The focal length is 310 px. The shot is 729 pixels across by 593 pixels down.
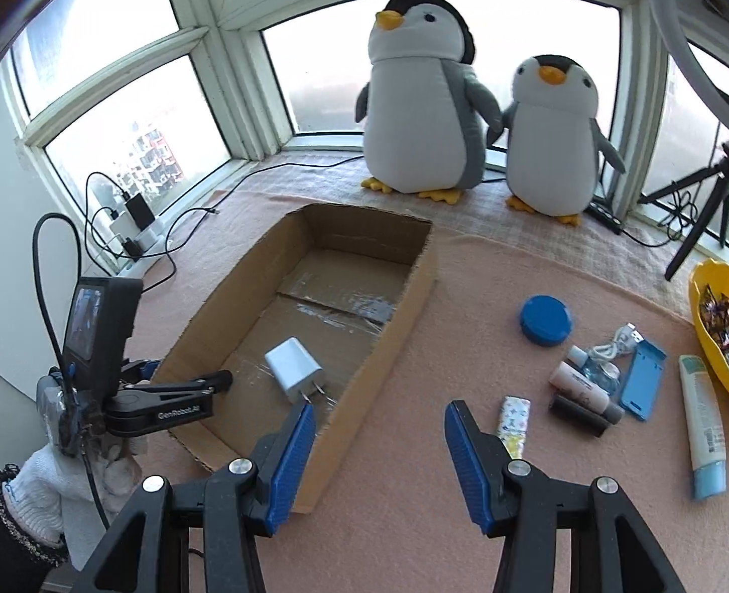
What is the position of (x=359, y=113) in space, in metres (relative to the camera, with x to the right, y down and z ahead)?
(-0.010, -0.281, 0.415)

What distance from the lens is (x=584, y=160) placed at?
263mm

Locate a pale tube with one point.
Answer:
(702, 419)

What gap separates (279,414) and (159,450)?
0.504 feet

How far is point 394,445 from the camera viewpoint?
0.211m

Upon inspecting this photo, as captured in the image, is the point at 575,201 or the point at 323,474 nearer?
the point at 323,474

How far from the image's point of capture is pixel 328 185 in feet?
1.616

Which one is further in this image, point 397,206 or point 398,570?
point 397,206

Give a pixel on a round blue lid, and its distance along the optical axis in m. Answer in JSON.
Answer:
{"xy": [546, 320], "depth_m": 0.238}

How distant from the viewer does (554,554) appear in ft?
0.121

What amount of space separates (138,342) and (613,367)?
0.549 m

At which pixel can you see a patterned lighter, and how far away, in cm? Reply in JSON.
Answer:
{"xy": [513, 424], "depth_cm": 19.1}

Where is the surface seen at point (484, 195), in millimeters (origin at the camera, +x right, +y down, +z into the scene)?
(166, -146, 398)

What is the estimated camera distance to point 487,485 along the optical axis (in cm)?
6.2

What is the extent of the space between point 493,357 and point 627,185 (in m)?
0.320

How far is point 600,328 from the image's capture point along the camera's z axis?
23.1cm

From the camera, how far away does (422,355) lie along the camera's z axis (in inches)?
10.09

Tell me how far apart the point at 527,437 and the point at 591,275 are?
195 millimetres

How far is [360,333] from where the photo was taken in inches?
10.90

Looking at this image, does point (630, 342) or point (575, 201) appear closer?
point (630, 342)
